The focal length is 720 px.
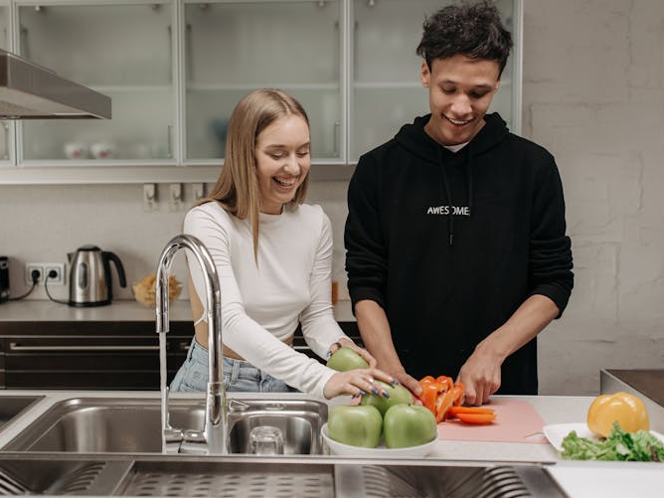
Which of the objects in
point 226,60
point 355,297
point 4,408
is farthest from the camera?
point 226,60

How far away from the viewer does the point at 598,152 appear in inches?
129

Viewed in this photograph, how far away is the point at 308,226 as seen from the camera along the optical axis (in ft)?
5.99

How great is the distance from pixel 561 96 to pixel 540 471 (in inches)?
95.8

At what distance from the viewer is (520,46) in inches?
116

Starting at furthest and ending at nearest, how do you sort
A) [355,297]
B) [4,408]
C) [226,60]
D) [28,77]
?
[226,60]
[355,297]
[4,408]
[28,77]

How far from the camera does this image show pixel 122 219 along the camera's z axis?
11.2ft

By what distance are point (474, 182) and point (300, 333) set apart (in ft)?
3.97

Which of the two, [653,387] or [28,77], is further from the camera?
[653,387]

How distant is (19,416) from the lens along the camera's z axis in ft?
4.69

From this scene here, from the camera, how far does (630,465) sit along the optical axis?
1169 millimetres

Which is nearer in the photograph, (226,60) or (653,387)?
(653,387)

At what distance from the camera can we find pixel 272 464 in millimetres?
1171

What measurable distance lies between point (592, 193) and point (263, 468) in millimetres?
2545

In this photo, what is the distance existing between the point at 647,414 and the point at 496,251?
572 mm

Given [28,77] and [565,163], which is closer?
[28,77]

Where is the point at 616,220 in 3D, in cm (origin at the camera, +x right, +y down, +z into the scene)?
(129, -13, 329)

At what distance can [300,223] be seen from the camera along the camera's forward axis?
1.82m

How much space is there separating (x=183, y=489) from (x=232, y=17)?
2359 mm

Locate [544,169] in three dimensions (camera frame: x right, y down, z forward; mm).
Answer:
(544, -204, 1860)

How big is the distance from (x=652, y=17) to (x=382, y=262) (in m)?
2.10

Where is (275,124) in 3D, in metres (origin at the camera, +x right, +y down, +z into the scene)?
(-0.13, -0.28, 1.64)

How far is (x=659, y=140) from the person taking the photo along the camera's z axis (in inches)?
128
